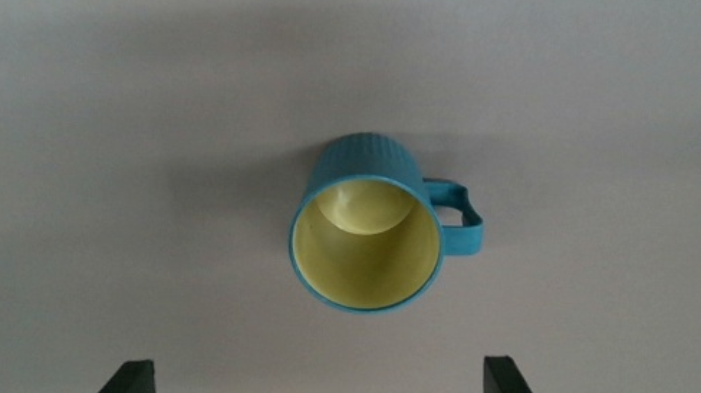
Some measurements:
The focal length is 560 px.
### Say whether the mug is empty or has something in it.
The mug is empty.

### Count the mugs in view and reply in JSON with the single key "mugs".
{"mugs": 1}

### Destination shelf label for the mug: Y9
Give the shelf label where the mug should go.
Shelf Y9

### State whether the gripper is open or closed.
The gripper is open.

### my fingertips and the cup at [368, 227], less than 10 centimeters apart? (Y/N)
N

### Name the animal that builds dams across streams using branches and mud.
Beavers build dams across streams using branches and mud.

